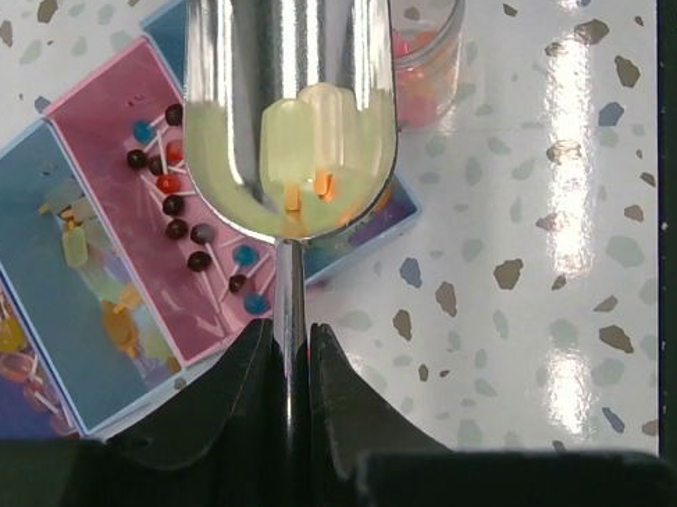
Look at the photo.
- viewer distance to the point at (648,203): 30.8 centimeters
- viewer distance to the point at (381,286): 33.7 centimeters
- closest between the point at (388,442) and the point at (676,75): the point at (388,442)
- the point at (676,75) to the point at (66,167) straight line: 37.4 centimeters
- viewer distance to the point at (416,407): 33.3 centimeters
